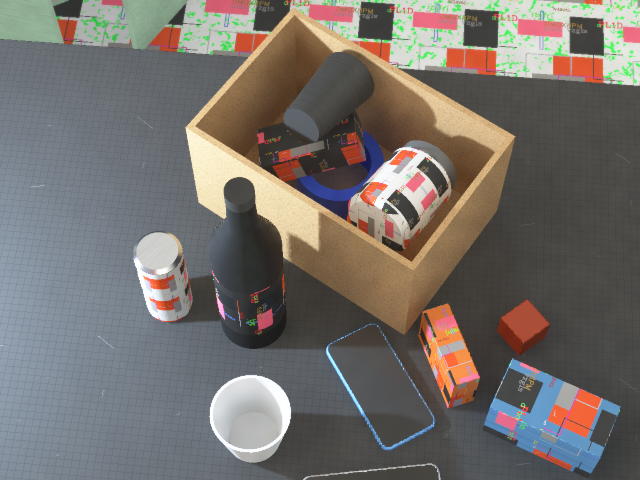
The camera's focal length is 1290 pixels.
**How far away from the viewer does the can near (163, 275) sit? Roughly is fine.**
1.4 m.

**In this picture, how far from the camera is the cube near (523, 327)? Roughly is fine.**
1.5 m.

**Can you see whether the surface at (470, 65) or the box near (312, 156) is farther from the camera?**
The surface at (470, 65).

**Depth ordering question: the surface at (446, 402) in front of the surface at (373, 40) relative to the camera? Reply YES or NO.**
YES.

